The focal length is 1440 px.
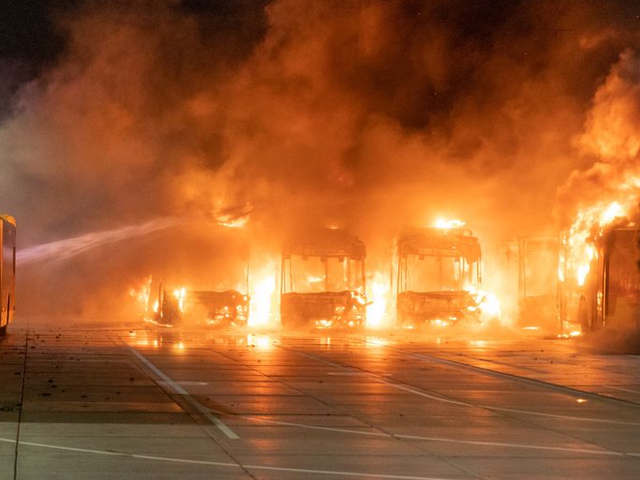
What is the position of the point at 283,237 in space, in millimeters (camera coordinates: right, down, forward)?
(-1246, -81, 49677)

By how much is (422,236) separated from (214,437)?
30336mm

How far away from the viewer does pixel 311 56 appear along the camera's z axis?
4994cm

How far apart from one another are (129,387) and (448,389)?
483cm

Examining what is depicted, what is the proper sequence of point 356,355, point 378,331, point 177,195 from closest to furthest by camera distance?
point 356,355 < point 378,331 < point 177,195

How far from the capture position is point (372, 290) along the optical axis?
4899 centimetres

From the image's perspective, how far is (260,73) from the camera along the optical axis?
173 feet

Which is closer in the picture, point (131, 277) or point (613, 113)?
point (613, 113)

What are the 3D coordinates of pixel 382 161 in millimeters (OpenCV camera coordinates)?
(2144, -2706, 49823)

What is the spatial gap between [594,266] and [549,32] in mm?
10552

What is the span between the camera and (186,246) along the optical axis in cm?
5282

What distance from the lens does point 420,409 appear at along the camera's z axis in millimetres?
18620

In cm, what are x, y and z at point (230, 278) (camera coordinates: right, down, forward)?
(-319, 136, 5116)

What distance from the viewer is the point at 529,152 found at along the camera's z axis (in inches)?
1818

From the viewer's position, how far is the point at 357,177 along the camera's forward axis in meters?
50.6

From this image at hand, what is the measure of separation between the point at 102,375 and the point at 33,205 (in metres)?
39.0

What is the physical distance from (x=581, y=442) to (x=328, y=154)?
36010 millimetres

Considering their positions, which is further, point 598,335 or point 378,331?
point 378,331

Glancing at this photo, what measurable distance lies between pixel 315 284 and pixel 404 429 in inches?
1172

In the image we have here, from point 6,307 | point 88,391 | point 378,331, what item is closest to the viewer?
point 88,391

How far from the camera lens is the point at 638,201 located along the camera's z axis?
3711cm

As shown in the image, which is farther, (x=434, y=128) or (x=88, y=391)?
(x=434, y=128)

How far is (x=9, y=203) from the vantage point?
2464 inches
